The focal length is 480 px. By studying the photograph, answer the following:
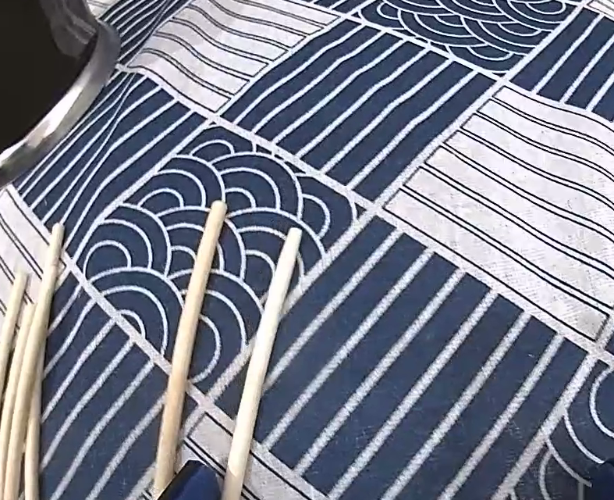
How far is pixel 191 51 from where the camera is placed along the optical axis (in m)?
0.20

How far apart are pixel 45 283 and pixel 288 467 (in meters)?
0.11

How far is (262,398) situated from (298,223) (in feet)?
0.17

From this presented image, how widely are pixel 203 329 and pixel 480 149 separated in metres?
0.10

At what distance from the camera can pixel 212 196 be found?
0.16m

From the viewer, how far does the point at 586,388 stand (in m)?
0.11

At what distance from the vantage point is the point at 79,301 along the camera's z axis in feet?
0.49

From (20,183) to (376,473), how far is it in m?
0.19

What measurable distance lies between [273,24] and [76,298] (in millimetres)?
139

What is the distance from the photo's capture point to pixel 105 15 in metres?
0.25

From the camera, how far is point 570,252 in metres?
0.12

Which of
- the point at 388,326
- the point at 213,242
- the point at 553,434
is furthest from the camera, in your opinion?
the point at 213,242

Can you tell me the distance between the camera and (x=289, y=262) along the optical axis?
140mm

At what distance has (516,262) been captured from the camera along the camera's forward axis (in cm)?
12.7

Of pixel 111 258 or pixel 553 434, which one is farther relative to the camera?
pixel 111 258

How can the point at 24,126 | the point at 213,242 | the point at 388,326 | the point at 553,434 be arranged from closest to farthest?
1. the point at 553,434
2. the point at 388,326
3. the point at 213,242
4. the point at 24,126

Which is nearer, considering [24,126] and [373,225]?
[373,225]

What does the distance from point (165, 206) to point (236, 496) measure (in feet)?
0.31

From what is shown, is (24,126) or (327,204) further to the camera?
(24,126)

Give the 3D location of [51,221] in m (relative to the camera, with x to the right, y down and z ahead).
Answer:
(-0.102, -0.015, 0.172)

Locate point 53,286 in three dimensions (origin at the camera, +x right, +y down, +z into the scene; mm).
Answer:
(-92, 9, 156)

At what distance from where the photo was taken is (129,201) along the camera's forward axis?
16.5 cm

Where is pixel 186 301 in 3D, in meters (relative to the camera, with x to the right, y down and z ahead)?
(-0.036, 0.014, 0.137)
